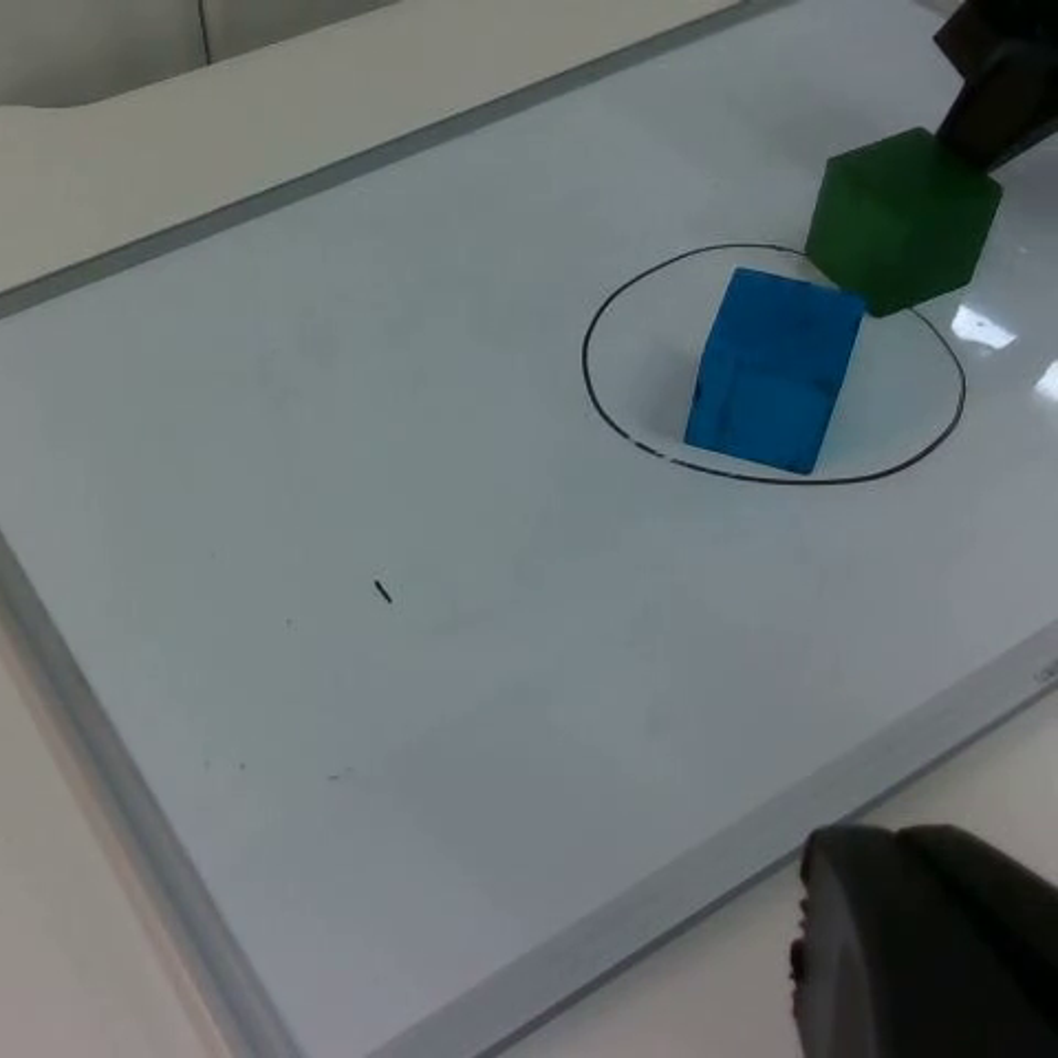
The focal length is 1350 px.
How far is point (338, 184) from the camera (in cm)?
65.0
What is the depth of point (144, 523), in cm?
51.3
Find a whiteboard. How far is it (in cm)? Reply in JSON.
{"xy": [452, 688], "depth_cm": 45.6}
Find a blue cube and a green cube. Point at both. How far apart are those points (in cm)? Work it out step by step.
Blue cube: pixel (776, 358), depth ≈ 48.2 cm
Green cube: pixel (904, 214), depth ≈ 53.2 cm
Gap across the image ≈ 9.0 cm
Depth gap = 53.2 - 48.2 = 5.0 cm
Distance = √(gap across the image² + depth gap²) = √(9.0² + 5.0²) = 10.3 cm
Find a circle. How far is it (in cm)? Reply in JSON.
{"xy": [904, 395], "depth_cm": 53.6}
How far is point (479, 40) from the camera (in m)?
0.732
